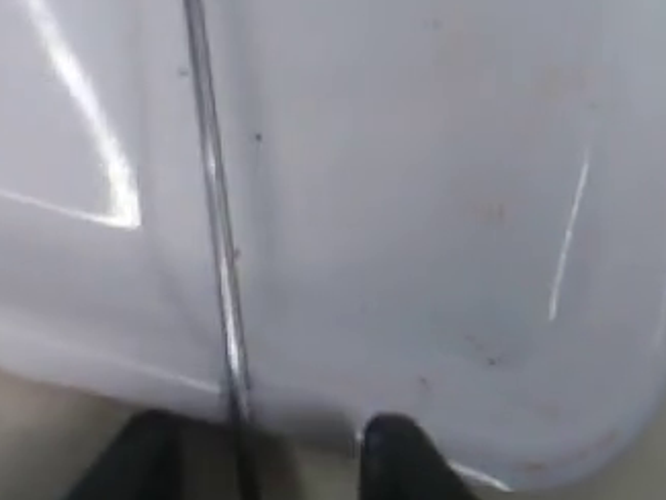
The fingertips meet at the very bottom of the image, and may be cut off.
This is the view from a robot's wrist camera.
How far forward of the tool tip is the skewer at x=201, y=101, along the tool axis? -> Estimated 25 mm.
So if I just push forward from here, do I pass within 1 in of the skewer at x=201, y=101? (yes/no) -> No
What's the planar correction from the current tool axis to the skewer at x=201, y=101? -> Shift 10 mm to the left and 40 mm up.
